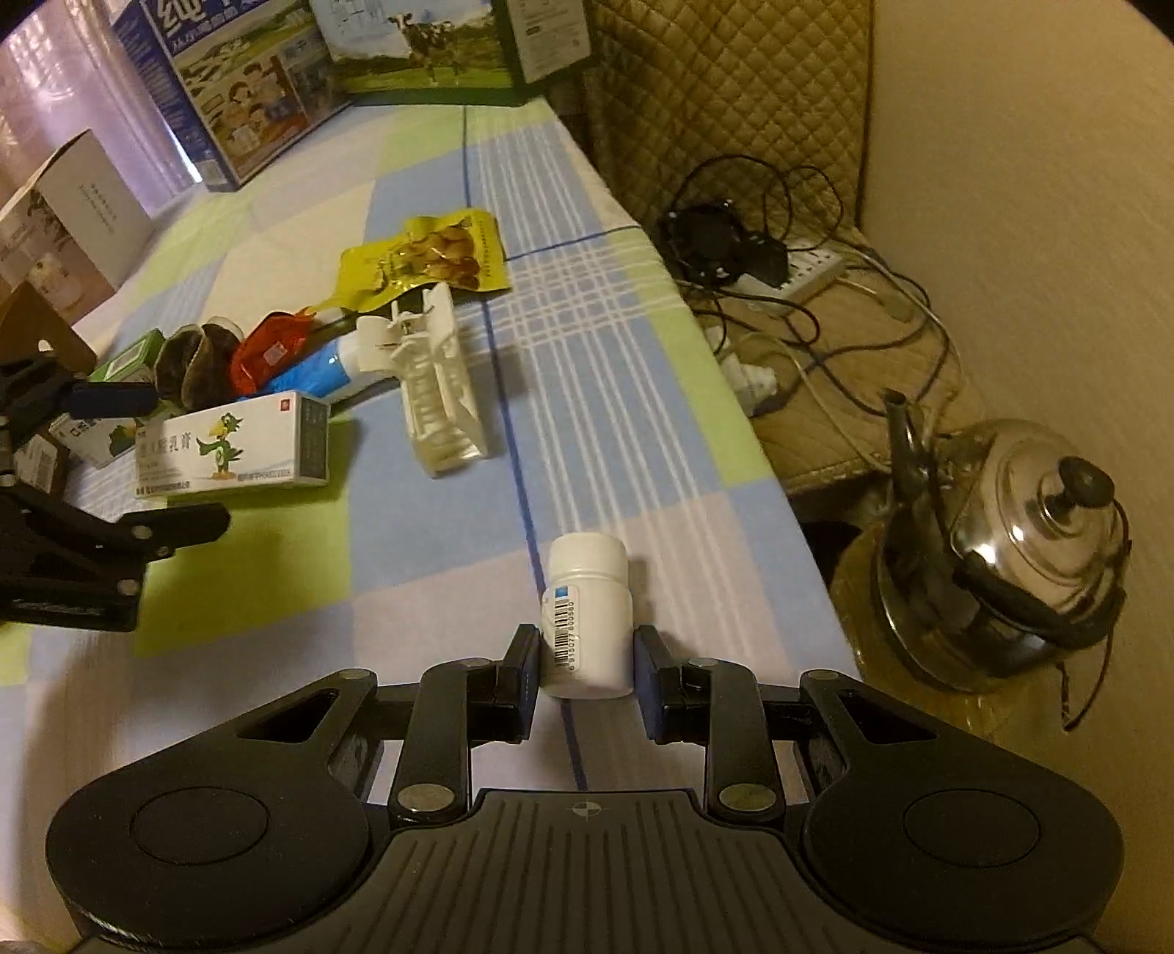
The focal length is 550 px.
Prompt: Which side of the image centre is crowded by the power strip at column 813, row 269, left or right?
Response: Right

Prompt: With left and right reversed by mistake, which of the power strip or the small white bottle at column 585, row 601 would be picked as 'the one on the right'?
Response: The small white bottle

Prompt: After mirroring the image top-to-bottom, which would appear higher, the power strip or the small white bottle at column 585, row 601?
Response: The small white bottle

